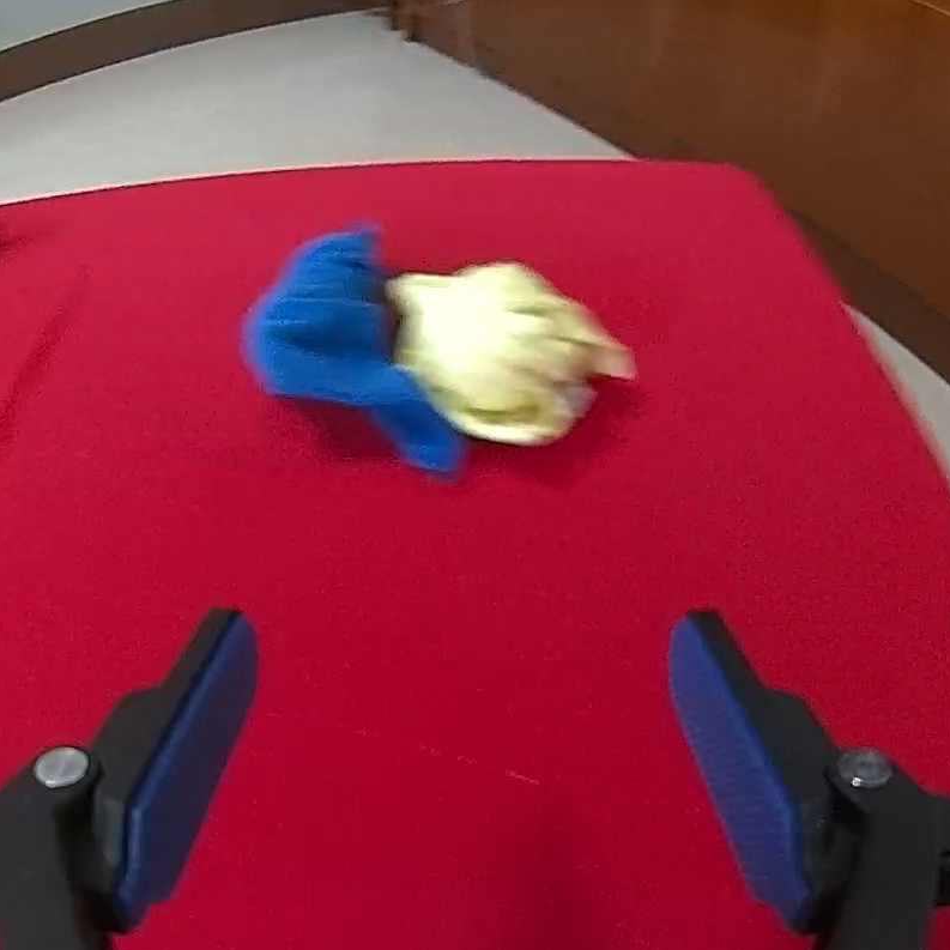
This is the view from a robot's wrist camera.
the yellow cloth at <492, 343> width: 0.076 m
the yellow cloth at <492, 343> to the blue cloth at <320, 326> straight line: 0.065 m
